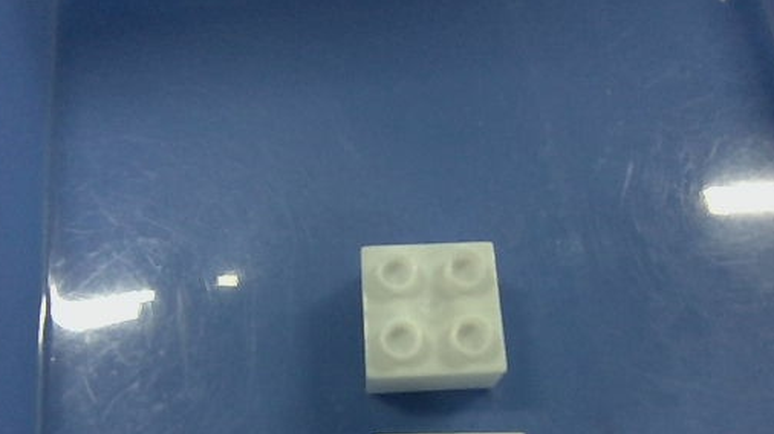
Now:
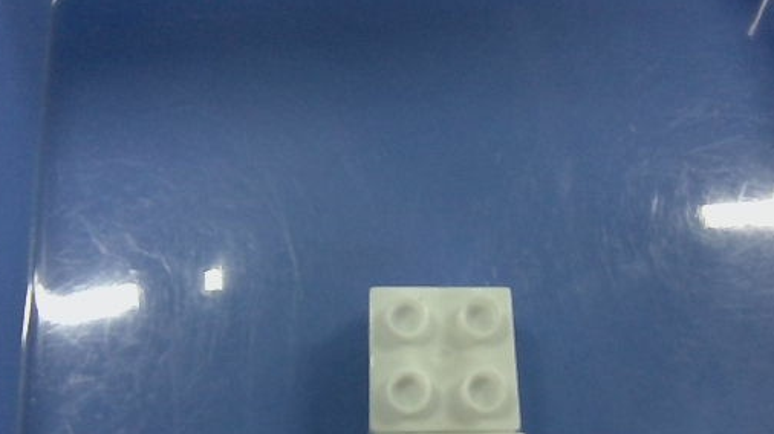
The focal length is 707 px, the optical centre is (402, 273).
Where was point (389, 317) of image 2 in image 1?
[380, 272]
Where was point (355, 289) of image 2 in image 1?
[349, 250]
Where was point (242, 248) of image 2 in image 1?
[242, 215]
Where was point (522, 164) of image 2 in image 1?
[504, 128]
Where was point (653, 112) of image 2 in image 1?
[629, 75]
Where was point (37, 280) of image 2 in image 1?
[52, 250]
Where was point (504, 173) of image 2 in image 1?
[487, 137]
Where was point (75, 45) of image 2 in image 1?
[79, 32]
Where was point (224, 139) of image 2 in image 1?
[222, 115]
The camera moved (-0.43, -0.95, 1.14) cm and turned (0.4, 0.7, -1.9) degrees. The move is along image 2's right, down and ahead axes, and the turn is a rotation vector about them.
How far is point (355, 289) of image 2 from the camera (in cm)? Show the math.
Match in image 1: (349, 250)
Lens distortion: small
Corrected for the turn = (349, 250) rotated by (-0.4, -0.7, 1.9) degrees = (341, 253)
Parallax in y = 253 − 289 = -36 px
Pixels from centre = 253 − 273 = -20 px
Depth = (focal length × move down − pixels from centre × move ahead) ÷ parallax = (707 × (-0.95) − (-20) × 1.14) ÷ (-36) = (-671.65 − (-22.8)) ÷ (-36) = -648.85 ÷ (-36) = 18.0 cm
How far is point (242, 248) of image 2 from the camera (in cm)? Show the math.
Match in image 1: (242, 215)
Lens distortion: small
Corrected for the turn = (242, 215) rotated by (-0.4, -0.7, 1.9) degrees = (235, 214)
Parallax in y = 214 − 248 = -34 px
Pixels from centre = 214 − 273 = -59 px
Depth = (focal length × move down − pixels from centre × move ahead) ÷ parallax = (707 × (-0.95) − (-59) × 1.14) ÷ (-34) = (-671.65 − (-67.26)) ÷ (-34) = -604.39 ÷ (-34) = 17.8 cm
